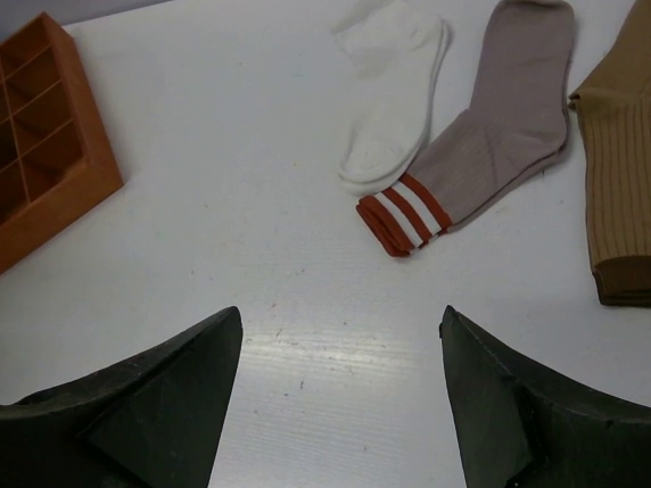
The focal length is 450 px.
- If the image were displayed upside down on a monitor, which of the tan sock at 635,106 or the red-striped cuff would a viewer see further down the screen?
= the tan sock
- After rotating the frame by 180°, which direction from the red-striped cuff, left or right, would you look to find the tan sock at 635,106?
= left
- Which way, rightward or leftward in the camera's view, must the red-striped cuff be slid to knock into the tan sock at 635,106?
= rightward
